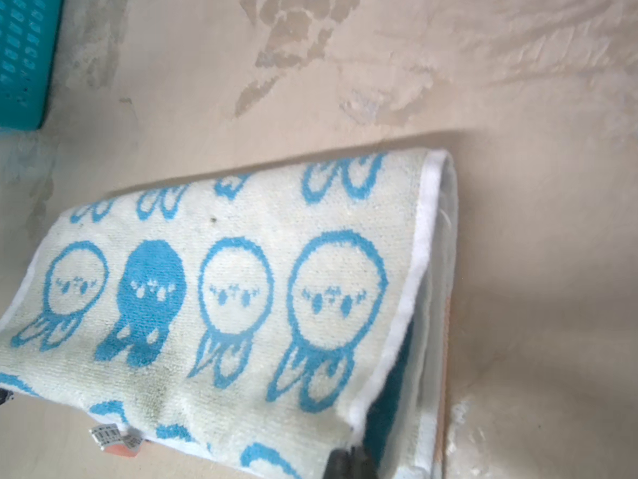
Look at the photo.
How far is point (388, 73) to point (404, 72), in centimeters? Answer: About 0.8 centimeters.
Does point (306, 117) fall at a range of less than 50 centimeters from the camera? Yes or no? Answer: Yes.
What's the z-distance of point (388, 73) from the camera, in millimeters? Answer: About 172 millimeters.
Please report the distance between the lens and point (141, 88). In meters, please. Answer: About 0.288 meters.
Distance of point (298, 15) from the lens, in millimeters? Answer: About 209 millimeters.
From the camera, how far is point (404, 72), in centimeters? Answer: About 16.7 centimeters.
